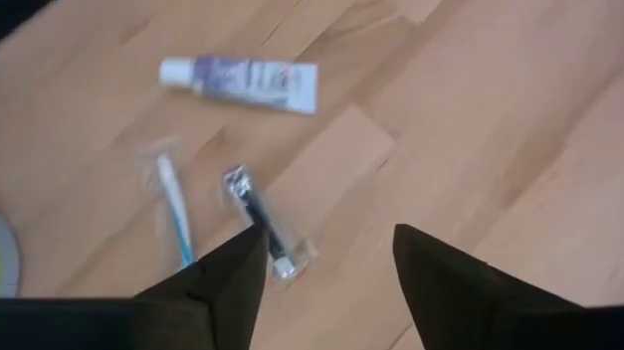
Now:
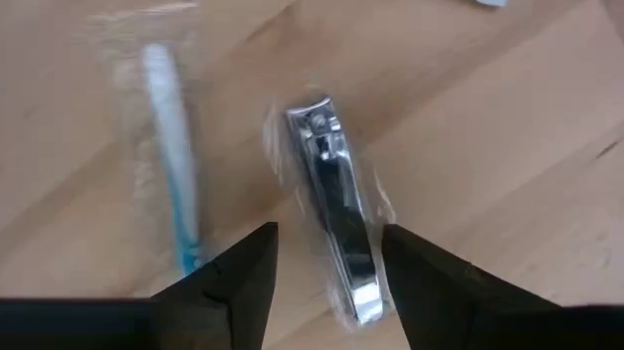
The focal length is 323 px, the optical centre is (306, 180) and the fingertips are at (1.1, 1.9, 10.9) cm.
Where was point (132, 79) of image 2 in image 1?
[151, 173]
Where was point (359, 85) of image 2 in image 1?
[257, 159]
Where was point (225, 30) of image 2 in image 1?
[193, 144]
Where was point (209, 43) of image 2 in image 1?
[187, 151]
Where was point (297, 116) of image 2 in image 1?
[229, 177]
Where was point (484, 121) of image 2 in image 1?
[319, 166]
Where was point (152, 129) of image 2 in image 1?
[163, 195]
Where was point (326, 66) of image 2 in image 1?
[240, 153]
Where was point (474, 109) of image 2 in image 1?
[313, 161]
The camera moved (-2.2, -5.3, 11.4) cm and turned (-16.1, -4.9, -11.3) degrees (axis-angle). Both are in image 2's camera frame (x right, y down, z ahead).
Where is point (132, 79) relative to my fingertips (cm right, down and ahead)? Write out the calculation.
In image 1: (151, 173)
Lens distortion: small
With the camera's turn undone = (151, 173) rotated by (16.1, 4.9, 11.3) degrees = (189, 53)
Shift in x = 189 − 132 = 57 px
Pixels from centre = 189 − 306 = -117 px
Depth = (focal length × move right − pixels from centre × move ahead) / shift = (323 × (-2.2) − (-117) × 11.4) / 57 = (-710.6 − (-1333.8)) / 57 = 623.2 / 57 = 10.9 cm
Right of the camera = (x − centre x) × depth / focal length = (132 − 306) × 10.9 / 323 = -5.9 cm
Down from the camera = (y − centre y) × depth / focal length = (79 − 180) × 10.9 / 323 = -3.4 cm
From the fingertips = (right, down, depth) − fingertips = (-5.9, -3.4, 10.9) − (1.1, 1.9, 10.9) = (-7.0, -5.3, 0.0) cm
Would the fingertips close on that exact spot? no
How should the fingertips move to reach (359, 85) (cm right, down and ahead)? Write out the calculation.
In image 1: (257, 159)
Lens distortion: small
With the camera's turn undone = (257, 159) rotated by (16.1, 4.9, 11.3) degrees = (297, 58)
Shift in x = 297 − 359 = -62 px
Pixels from centre = 297 − 306 = -9 px
Depth = (focal length × move right − pixels from centre × move ahead) / shift = (323 × (-2.2) − (-9) × 11.4) / (-62) = (-710.6 − (-102.6)) / (-62) = -608 / (-62) = 9.8 cm
Right of the camera = (x − centre x) × depth / focal length = (359 − 306) × 9.8 / 323 = 1.6 cm
Down from the camera = (y − centre y) × depth / focal length = (85 − 180) × 9.8 / 323 = -2.9 cm
From the fingertips = (right, down, depth) − fingertips = (1.6, -2.9, 9.8) − (1.1, 1.9, 10.9) = (0.5, -4.8, -1.1) cm
Would the fingertips close on that exact spot? no
